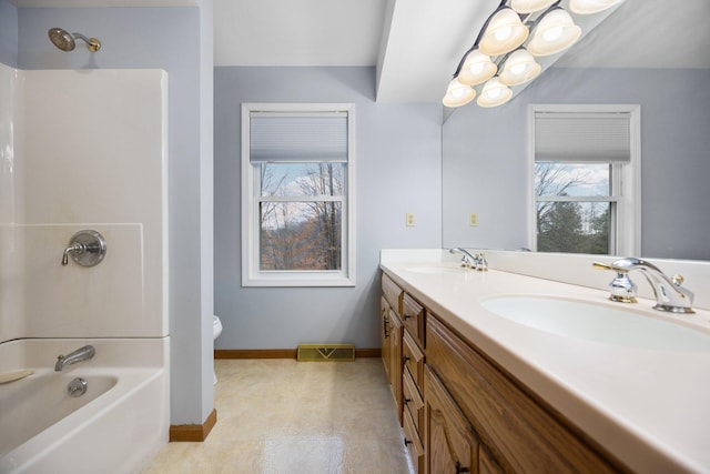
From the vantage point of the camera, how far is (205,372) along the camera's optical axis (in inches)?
53.0

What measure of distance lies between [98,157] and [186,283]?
711 mm

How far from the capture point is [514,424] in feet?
1.36

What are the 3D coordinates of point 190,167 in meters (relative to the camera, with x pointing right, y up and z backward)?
(-0.79, 0.34, -1.32)

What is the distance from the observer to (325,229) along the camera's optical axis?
2.41 metres

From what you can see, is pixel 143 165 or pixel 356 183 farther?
pixel 356 183

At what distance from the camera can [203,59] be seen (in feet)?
4.48

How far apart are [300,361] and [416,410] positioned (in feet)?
4.62

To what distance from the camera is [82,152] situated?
4.19 ft

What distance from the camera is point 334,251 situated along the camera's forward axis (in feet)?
7.92

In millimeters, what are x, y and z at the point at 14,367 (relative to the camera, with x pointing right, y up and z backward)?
(-1545, -595, -1249)

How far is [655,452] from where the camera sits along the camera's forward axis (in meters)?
0.21

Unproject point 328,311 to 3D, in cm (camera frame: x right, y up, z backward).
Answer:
(-21, -61, -226)

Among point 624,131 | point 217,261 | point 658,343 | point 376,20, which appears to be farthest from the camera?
point 217,261

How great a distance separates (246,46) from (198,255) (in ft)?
5.64

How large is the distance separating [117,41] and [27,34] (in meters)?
0.47

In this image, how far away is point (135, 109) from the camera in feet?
4.20

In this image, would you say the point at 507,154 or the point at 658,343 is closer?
the point at 658,343

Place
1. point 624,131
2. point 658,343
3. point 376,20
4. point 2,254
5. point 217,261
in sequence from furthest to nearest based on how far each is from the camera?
point 217,261 > point 376,20 > point 2,254 > point 624,131 > point 658,343

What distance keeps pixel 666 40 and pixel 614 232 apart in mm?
512

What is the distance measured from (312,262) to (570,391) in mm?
2203

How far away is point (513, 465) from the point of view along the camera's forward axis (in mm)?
416

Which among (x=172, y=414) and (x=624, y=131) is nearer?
(x=624, y=131)
